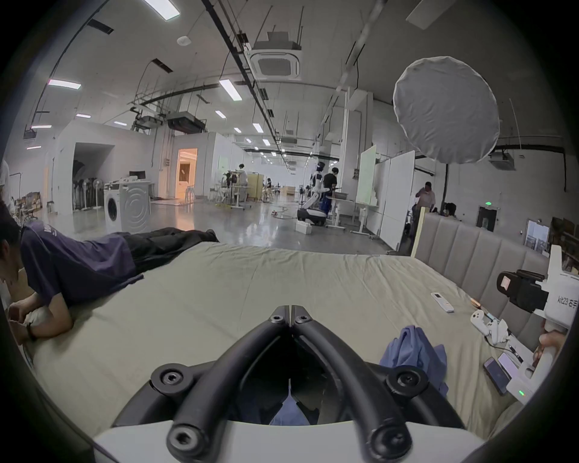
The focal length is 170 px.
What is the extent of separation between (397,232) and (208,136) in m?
7.405

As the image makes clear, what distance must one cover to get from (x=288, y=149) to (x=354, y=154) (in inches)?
124.00

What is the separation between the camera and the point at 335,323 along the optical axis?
45.6 centimetres

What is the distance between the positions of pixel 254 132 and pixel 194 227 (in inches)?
228.07

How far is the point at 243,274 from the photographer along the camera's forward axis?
683mm

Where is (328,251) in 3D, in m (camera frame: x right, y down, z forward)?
(0.583, 0.282, 2.518)

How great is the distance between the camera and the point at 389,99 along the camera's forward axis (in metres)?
4.535

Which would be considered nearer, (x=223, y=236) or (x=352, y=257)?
(x=352, y=257)

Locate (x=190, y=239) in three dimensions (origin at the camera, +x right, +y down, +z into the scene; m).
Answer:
(-0.610, 0.042, 0.947)

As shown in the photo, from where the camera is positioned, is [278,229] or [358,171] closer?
[278,229]

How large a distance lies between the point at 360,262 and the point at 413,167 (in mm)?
2287

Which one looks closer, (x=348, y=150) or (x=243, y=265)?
(x=243, y=265)

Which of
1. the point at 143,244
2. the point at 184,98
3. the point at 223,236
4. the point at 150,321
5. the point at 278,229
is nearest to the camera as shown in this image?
the point at 150,321

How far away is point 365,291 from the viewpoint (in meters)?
0.638

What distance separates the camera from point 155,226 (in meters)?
2.868

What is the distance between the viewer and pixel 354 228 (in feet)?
13.809

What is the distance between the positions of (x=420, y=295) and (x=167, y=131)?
8.664m

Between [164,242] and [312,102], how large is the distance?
7.351m

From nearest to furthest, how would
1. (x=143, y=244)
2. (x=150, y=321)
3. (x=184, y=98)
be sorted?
(x=150, y=321) < (x=143, y=244) < (x=184, y=98)

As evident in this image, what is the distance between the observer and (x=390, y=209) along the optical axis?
295.7cm

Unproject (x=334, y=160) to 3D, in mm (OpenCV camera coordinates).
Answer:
(1878, -3026, 6675)

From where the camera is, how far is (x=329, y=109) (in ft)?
18.036

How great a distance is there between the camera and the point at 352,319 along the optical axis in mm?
473
